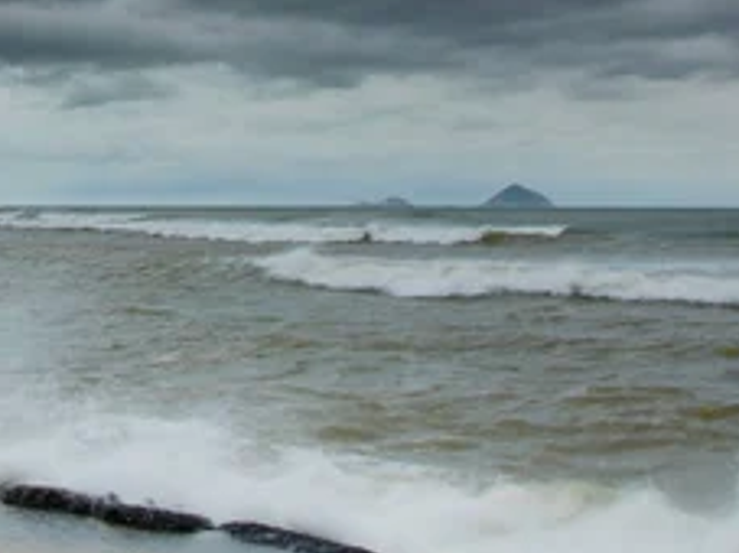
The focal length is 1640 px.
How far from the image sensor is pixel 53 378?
16.3 m

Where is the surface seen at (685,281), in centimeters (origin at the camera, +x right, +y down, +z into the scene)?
(594, 11, 3209)

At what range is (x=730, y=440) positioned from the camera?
12.9m

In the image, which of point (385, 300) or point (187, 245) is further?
point (187, 245)

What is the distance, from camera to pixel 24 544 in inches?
329

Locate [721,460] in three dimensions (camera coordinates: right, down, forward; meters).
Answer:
(2.49, 1.32, 12.07)

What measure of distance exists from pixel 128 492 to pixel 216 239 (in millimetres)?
56370

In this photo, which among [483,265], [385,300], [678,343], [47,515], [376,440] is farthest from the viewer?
[483,265]

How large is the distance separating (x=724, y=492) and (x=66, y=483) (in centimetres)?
411

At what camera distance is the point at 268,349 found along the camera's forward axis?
19.9m

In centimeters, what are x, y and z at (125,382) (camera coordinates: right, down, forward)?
(-245, 106, 1629)

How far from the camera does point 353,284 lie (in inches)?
1324

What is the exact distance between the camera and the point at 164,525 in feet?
29.4

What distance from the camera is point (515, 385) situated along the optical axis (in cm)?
1645

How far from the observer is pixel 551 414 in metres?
14.1

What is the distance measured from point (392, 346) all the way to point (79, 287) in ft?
45.6

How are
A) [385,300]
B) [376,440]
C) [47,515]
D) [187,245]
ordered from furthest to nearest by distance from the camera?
[187,245] > [385,300] > [376,440] > [47,515]

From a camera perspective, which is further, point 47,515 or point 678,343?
point 678,343

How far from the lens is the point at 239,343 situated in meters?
20.7

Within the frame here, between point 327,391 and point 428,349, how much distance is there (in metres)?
4.55

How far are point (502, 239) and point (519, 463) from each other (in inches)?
1795

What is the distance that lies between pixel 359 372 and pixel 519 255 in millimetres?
26629
